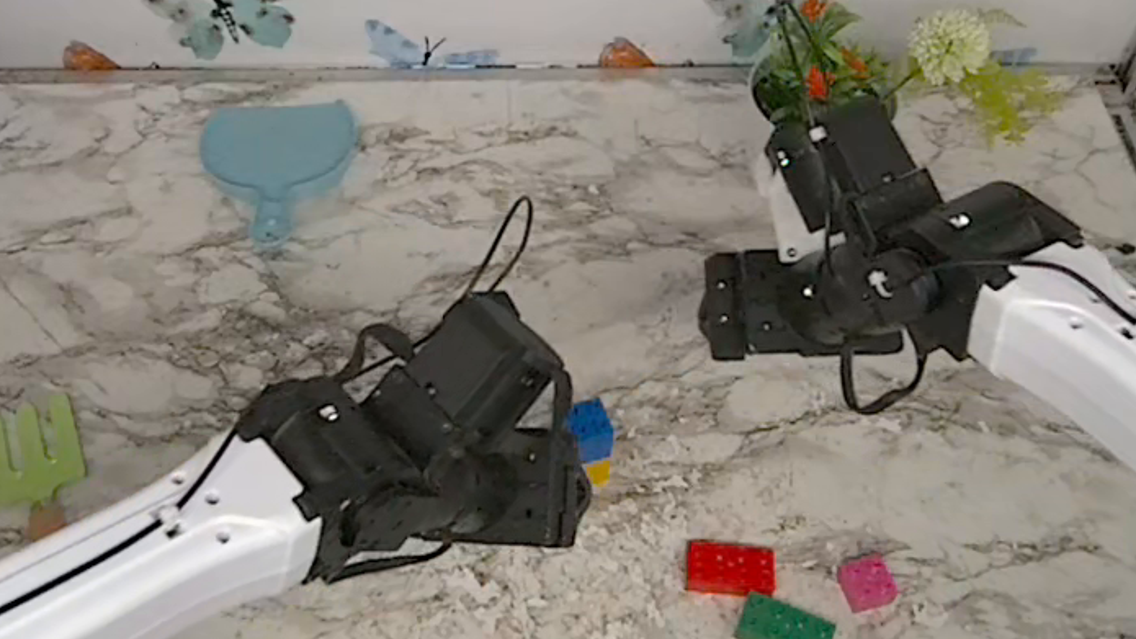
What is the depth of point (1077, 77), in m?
1.239
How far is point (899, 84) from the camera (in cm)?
105.8
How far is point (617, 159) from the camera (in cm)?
117.0
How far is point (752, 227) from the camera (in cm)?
112.3
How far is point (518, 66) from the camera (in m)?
1.285
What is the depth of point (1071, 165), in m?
1.167
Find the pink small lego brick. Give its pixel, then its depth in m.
(868, 582), 0.886 m
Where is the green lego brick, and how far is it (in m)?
(798, 638), 0.864 m
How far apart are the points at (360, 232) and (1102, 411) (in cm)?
69.9
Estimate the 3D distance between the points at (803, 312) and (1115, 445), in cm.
22.1
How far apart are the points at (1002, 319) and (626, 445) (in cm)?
45.4
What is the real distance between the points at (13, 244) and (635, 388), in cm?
56.6
